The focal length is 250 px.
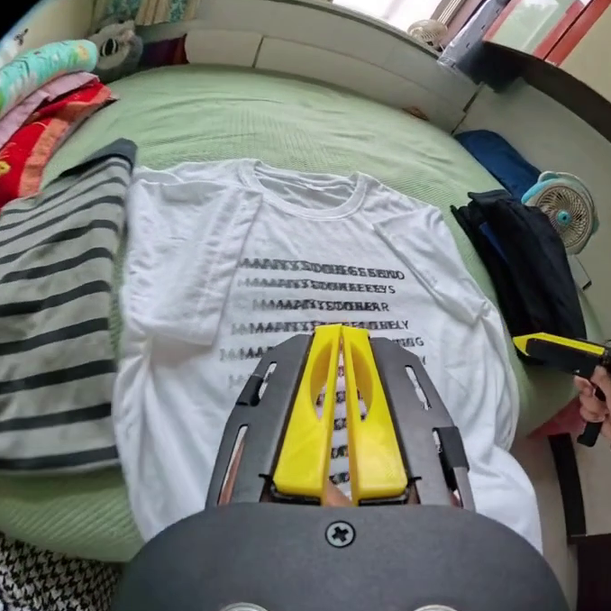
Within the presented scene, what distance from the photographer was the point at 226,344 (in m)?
0.293

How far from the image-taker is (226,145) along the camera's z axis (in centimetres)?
50.7

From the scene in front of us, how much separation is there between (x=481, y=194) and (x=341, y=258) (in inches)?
16.86

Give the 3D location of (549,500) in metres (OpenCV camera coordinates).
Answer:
(1.421, 1.122, 0.717)

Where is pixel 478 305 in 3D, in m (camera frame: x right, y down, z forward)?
(0.329, -0.008, 0.415)

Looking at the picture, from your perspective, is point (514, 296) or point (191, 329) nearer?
point (191, 329)

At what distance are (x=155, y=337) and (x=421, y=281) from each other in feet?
1.375

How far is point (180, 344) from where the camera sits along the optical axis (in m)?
0.269

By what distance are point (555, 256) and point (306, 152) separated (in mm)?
650

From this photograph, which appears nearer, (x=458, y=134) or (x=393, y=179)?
(x=393, y=179)

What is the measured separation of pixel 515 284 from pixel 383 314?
322 millimetres

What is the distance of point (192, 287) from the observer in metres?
0.290

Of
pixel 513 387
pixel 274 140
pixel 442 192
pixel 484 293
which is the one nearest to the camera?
pixel 513 387

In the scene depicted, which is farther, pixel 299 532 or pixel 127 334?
pixel 127 334

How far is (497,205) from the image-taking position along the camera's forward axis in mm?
444

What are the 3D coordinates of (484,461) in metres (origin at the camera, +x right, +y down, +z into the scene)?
(0.257, 0.223, 0.259)

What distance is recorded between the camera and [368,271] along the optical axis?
40.7 centimetres

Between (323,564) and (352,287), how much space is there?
0.362 metres

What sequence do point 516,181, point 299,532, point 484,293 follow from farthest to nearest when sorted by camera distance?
point 516,181
point 484,293
point 299,532

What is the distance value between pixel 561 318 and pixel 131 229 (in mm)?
708

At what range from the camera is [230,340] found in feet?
0.974

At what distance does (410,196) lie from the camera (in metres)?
0.593

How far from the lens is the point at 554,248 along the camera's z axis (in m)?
0.431
